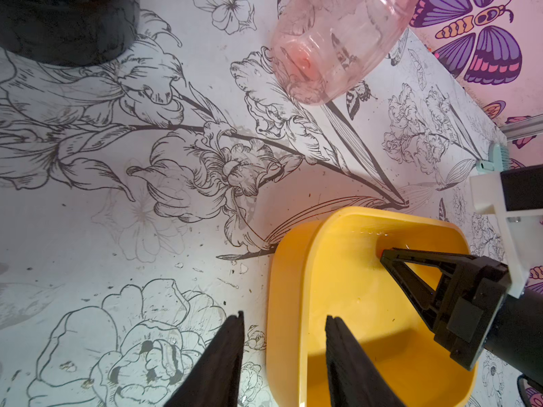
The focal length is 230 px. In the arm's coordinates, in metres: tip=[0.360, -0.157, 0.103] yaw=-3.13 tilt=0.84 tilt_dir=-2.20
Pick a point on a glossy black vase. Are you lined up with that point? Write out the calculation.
Glossy black vase: at (67, 33)
Spot straight below the gripper: (218, 291)
Error right in the picture ≈ -0.093 m
Error up in the picture ≈ 0.133 m
Picture right, in the arm's axes = (cos(yaw), sin(yaw)) = (cos(-3.13), sin(-3.13)) = (-1.000, -0.012)
Picture up, in the arm's axes = (-sin(yaw), cos(yaw)) = (0.012, -1.000)
Move = error right · picture right + error up · picture up = -0.093 · (-1.000, -0.012) + 0.133 · (0.012, -1.000) = (0.095, -0.132) m
New position = tip + move = (0.360, -0.157) + (0.095, -0.132) = (0.455, -0.289) m
Distance to move = √(0.095² + (-0.132)²) = 0.163 m
Lined up (within 0.02 m)? 0.163 ≥ 0.02, so no
